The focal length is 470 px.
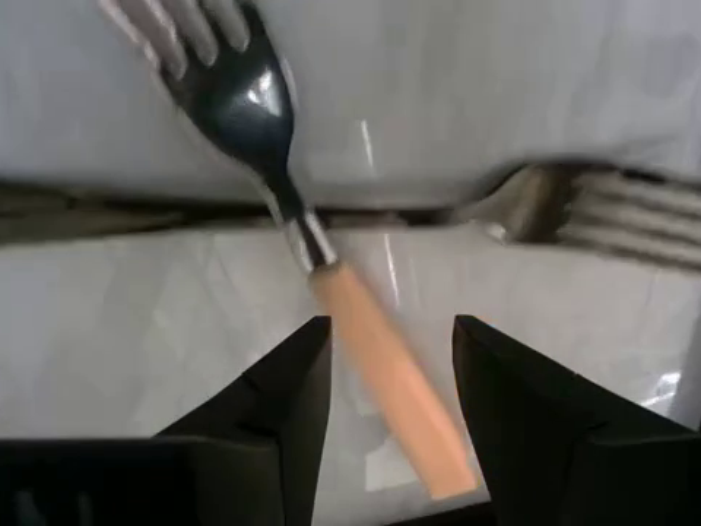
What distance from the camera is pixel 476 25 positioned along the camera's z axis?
0.326ft

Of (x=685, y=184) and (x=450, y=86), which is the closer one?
(x=450, y=86)

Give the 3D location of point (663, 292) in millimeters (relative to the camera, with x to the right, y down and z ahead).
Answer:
(101, 10, 151)

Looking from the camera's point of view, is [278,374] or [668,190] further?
[668,190]

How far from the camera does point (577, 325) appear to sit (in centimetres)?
15.5

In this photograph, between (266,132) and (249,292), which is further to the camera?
(249,292)

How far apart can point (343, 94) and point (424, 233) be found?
0.043m

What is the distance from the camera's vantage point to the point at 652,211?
131 mm

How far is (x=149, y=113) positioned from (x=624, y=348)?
165 mm

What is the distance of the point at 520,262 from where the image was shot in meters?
0.138

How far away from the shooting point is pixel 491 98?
10.9 centimetres

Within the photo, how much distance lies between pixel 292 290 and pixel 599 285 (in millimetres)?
94

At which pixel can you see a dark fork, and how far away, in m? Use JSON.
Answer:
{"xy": [653, 219], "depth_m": 0.133}

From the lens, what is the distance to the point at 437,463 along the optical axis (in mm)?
174

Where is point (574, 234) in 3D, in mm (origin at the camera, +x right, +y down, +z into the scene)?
(63, -8, 132)

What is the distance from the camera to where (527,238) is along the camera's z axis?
0.130 meters

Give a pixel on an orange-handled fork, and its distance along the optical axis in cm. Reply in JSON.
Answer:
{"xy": [383, 371], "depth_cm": 14.9}

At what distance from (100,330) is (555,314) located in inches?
5.38

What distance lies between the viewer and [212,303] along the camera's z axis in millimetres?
133
